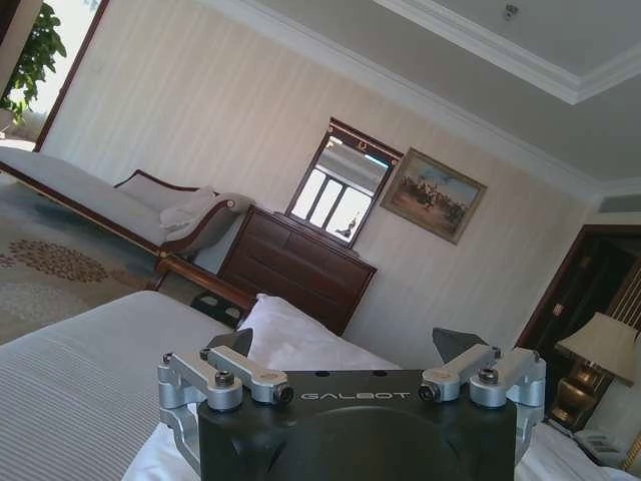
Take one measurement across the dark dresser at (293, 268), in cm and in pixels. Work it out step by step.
True span ≈ 113.3 cm
Opposite edges: (235, 239), (359, 301)
Span in pixels = √((359 - 235)² + (301 - 239)²) = 139 px
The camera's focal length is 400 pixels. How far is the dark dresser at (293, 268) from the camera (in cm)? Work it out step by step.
Distance from the camera = focal length · true span / span in pixels = 400 · 113.3 / 139 = 326.0 cm
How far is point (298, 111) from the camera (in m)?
3.634
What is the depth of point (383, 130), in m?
3.633
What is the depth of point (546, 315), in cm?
357.3
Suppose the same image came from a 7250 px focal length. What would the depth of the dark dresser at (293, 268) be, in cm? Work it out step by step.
Distance from the camera = focal length · true span / span in pixels = 7250 · 113.3 / 139 = 5909.5 cm
